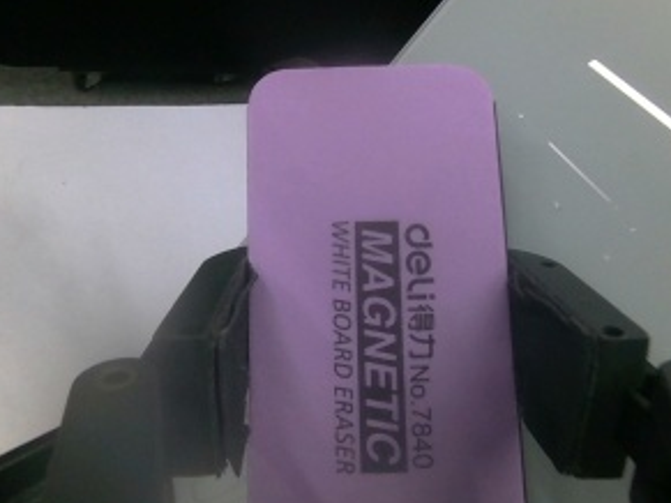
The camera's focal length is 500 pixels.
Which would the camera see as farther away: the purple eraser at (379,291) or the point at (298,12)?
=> point at (298,12)
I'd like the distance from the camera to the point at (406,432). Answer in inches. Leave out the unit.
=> 3.4
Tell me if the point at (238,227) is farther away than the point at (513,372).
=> yes
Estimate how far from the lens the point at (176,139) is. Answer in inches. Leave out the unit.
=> 16.9
